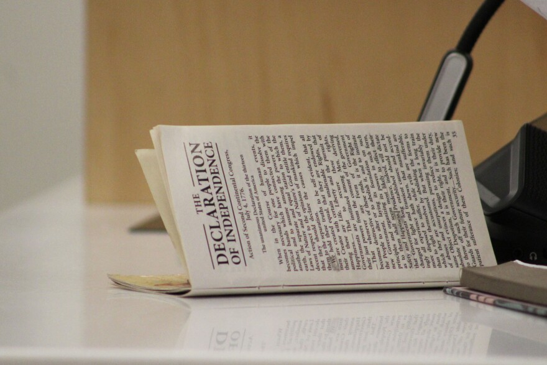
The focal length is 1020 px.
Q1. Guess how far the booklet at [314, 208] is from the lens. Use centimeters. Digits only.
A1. 49.0

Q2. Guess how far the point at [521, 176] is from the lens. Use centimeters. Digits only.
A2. 50.4

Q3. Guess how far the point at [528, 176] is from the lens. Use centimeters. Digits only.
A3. 50.5

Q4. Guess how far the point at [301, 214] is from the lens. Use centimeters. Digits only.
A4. 48.7

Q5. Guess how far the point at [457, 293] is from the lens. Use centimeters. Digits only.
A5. 47.5

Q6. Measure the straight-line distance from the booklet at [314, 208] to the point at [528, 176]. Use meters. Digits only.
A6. 0.108

